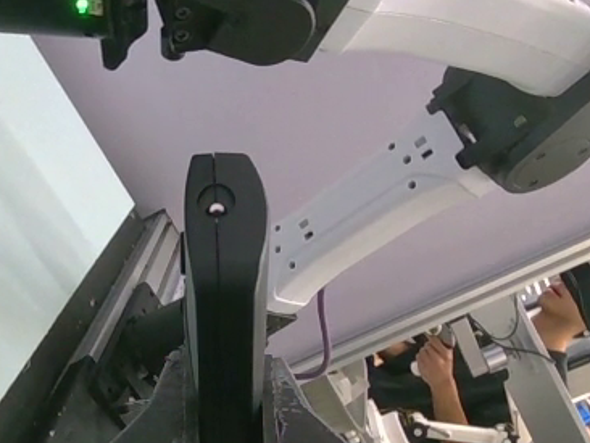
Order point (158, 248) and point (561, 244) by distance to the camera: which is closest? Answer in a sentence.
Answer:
Looking at point (158, 248) and point (561, 244), what sits nearer the lens is point (158, 248).
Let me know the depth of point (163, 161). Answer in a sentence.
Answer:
The z-distance from the camera to point (163, 161) is 822 millimetres.
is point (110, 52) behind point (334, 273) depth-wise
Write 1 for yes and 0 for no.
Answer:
0
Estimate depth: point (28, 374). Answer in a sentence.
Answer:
The depth of point (28, 374) is 413 millimetres.
